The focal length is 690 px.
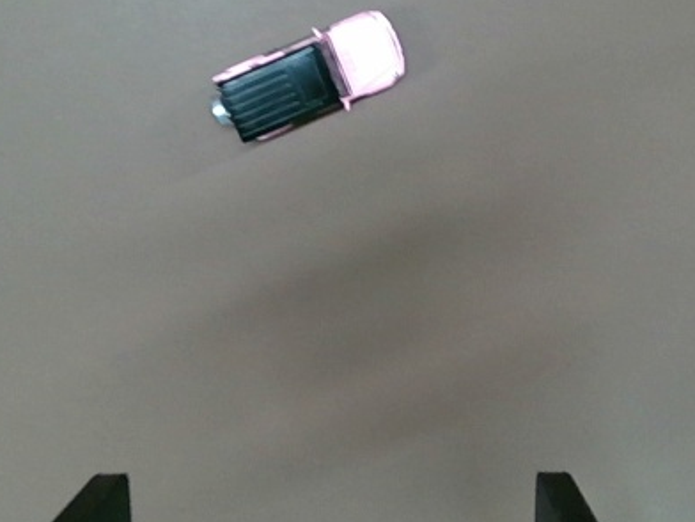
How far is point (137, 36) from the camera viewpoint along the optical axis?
1.542 ft

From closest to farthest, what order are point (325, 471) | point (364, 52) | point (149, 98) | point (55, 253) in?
point (364, 52)
point (149, 98)
point (55, 253)
point (325, 471)

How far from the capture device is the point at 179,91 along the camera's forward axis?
48.3cm

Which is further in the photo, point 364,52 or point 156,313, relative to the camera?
point 156,313

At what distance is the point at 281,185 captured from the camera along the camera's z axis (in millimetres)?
507

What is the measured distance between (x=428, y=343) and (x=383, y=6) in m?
0.259

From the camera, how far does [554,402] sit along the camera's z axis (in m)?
0.572

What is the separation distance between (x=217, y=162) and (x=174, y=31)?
0.095 meters

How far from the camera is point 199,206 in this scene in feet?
1.672

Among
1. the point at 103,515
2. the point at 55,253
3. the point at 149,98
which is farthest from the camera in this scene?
the point at 55,253

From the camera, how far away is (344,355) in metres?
0.552

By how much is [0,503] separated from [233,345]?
23.8cm

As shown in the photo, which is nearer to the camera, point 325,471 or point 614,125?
point 614,125

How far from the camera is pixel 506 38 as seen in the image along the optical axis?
0.478 metres

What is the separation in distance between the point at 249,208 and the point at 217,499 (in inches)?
9.95

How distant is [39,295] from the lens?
526 mm

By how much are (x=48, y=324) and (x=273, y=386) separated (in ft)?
0.583

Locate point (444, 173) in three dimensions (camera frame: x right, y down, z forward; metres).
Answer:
(0.072, -0.066, 0.508)

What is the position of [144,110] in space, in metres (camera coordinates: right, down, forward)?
(-0.143, -0.106, 0.486)

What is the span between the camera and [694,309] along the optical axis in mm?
551

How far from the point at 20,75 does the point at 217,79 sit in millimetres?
140

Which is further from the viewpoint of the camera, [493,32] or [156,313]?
[156,313]

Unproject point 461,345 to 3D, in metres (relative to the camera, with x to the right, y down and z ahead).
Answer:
(0.092, 0.067, 0.553)
